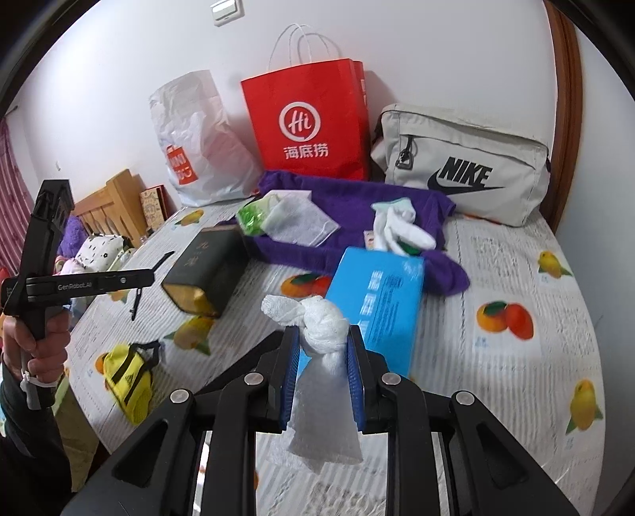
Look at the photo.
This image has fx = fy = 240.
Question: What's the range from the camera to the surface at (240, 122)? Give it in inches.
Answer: About 21 inches.

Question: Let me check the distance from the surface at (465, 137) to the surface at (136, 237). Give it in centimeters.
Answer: About 123 centimeters.

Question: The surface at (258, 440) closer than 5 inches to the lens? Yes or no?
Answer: No.

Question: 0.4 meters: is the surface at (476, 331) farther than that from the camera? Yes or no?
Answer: No.

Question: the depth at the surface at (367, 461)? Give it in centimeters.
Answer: About 16 centimeters.

